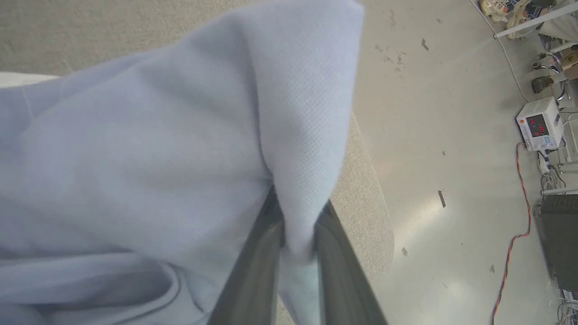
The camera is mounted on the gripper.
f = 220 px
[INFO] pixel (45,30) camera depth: 130 mm.
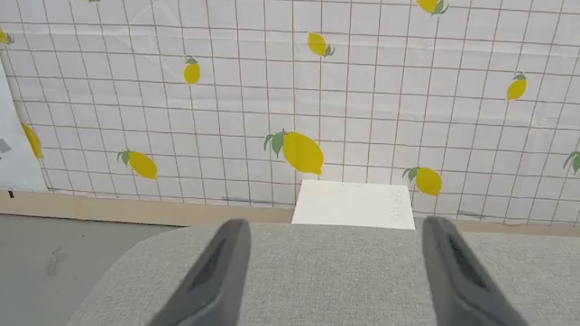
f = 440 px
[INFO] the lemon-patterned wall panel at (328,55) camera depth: 786 mm.
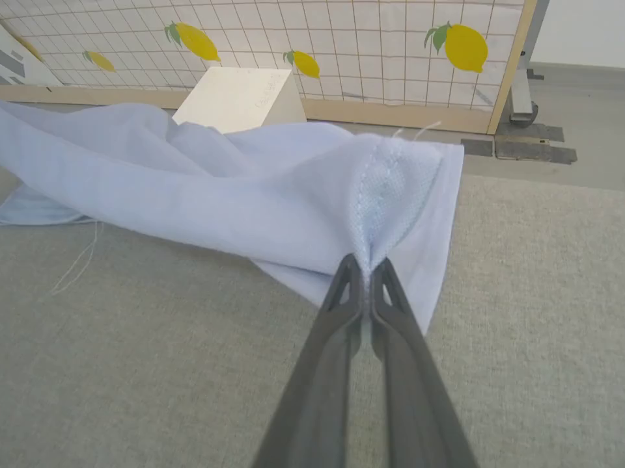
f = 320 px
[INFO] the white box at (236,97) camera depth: 700 mm.
